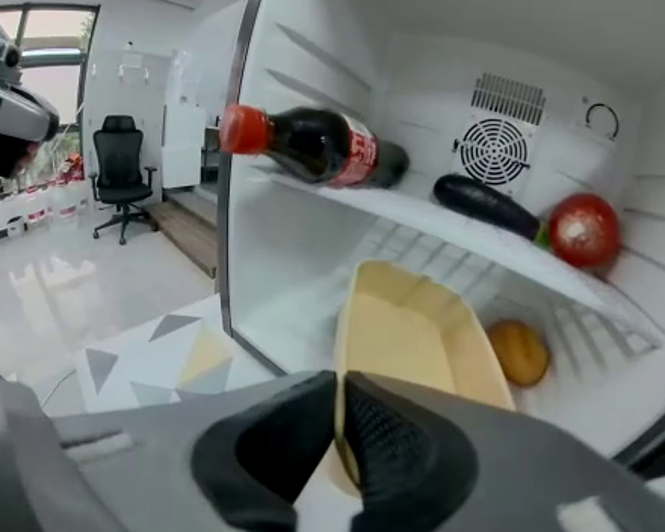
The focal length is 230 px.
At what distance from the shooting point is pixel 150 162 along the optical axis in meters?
2.07

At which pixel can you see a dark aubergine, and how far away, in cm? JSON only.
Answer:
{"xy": [488, 206], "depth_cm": 22.8}

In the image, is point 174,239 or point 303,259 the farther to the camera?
point 174,239

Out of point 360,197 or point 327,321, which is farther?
point 327,321

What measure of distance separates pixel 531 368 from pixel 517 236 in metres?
0.16

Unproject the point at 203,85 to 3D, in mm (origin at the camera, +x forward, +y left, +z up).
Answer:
(2187, 1643, 2243)

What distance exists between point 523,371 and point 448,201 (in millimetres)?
228

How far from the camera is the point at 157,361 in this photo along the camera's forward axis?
0.782ft

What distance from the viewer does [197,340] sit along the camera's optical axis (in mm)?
283

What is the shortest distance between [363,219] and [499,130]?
0.23 m

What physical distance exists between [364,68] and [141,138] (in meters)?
2.67

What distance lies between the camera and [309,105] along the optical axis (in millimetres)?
199

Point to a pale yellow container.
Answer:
[407,325]

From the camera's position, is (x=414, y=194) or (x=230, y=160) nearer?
(x=230, y=160)

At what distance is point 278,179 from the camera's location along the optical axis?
20.2 cm

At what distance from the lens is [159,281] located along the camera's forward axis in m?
1.40

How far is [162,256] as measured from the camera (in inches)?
63.98

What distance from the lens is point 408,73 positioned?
246 mm

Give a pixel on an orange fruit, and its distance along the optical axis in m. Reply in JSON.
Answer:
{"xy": [520, 351], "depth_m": 0.221}

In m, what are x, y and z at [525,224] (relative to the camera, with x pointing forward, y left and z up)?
(0.218, -0.227, 0.048)

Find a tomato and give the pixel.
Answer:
(585, 228)

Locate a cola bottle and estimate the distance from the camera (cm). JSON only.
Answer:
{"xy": [310, 145], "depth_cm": 14.9}
